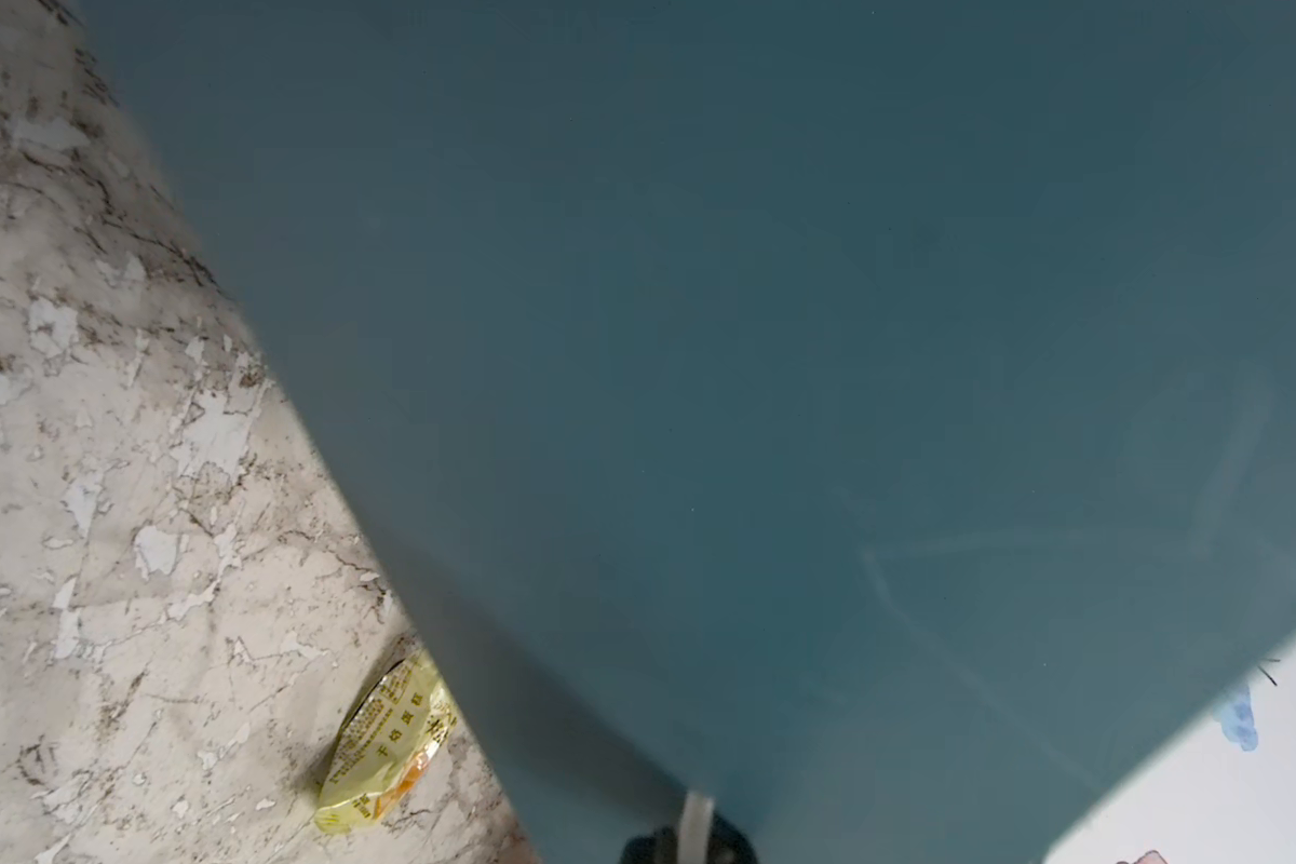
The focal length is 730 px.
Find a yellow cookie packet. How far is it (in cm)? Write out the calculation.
Pixel: (405, 713)
Opposite edges: (346, 721), (421, 775)
Size in pixels = √((421 − 346)² + (775 − 721)²) = 92 px
Physical size ≈ 3.7 cm
Distance = focal length × physical size / size in pixels = 730 × 3.7 / 92 = 29.4 cm
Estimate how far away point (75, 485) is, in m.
0.182
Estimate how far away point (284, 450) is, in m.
0.247
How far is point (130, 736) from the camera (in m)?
0.210
